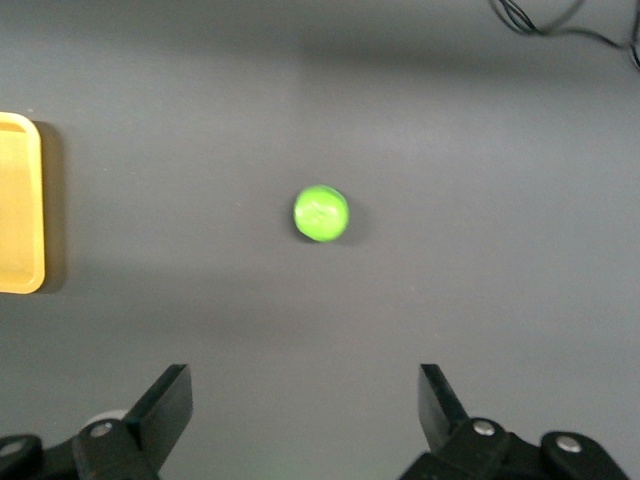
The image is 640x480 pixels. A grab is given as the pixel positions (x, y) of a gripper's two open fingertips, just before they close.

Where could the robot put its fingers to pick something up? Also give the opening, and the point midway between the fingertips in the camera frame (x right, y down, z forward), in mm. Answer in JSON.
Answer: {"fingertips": [[291, 202], [351, 224]], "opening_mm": 90, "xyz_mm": [-1, -39, 544]}

